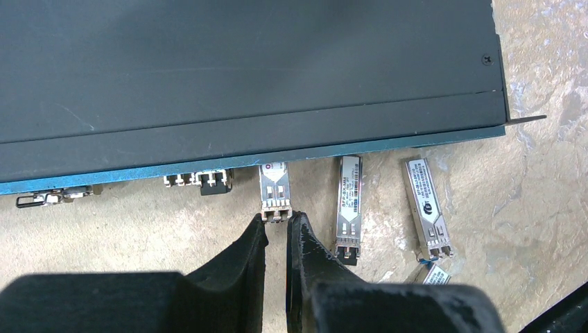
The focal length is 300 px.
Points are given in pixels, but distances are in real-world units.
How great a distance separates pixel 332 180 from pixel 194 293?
13.6 centimetres

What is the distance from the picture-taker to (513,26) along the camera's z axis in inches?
7.09

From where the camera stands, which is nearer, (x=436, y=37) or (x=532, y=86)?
(x=436, y=37)

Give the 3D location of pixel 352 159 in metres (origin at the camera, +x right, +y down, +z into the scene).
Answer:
(0.030, -0.006, 0.166)

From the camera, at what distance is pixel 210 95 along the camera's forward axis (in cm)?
12.6

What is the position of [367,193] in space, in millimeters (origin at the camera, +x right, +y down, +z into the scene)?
(40, 14, 173)

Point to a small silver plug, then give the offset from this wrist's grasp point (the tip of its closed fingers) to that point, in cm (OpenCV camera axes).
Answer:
(275, 191), offset (-0.3, -1.4, -1.2)

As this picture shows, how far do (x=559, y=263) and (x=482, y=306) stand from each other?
20.9cm

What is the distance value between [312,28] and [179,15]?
2.25 inches

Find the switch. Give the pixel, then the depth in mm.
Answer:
[242,69], 127 mm

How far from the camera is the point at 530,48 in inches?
7.12

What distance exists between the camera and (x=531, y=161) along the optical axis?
18.1 cm

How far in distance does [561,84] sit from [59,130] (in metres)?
0.270

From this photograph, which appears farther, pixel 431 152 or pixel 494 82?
pixel 431 152

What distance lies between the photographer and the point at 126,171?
0.402ft

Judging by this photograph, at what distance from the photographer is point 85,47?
12.1 cm

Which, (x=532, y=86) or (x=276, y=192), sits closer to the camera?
(x=276, y=192)

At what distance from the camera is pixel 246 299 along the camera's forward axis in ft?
0.220

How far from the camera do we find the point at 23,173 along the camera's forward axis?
118 mm
